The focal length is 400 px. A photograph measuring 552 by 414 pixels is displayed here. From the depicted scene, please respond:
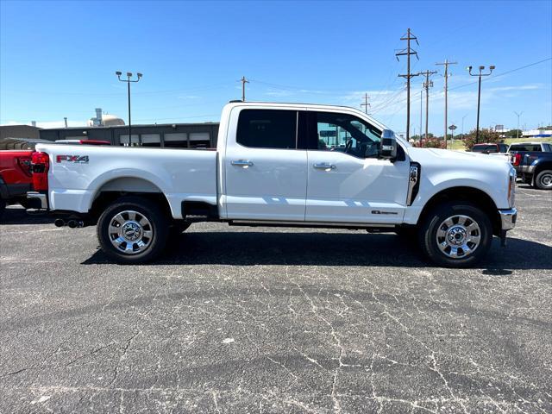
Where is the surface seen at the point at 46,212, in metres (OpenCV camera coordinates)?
(-3.18, 0.08, 5.47)

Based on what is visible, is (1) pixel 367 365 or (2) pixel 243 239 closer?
(1) pixel 367 365

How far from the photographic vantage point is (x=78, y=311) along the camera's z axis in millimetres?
3920

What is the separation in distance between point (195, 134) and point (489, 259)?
43894 millimetres

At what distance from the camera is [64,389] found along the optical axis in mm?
2709

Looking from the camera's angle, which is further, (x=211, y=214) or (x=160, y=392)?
(x=211, y=214)

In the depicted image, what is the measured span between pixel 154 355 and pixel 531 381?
110 inches

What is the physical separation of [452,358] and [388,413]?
0.93 metres

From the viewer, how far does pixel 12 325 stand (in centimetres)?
363

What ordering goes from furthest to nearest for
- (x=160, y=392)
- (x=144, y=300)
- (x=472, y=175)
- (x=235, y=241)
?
1. (x=235, y=241)
2. (x=472, y=175)
3. (x=144, y=300)
4. (x=160, y=392)

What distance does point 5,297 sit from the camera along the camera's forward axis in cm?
429

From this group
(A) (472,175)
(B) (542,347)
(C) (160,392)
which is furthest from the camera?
(A) (472,175)

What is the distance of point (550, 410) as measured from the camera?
2.51 metres

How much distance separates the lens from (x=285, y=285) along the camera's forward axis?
4617 mm

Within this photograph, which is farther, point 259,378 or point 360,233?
point 360,233

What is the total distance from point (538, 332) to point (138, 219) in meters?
4.70

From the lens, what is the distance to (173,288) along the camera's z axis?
452 cm

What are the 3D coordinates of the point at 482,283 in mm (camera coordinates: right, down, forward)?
(2495, 922, 4773)

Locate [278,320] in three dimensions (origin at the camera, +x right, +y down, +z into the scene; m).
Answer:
(0.02, 1.07, 3.71)

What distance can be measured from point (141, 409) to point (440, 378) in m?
2.07

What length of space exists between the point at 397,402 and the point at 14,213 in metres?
10.6

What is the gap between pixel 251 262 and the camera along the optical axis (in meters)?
5.48

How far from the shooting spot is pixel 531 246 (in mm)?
6484
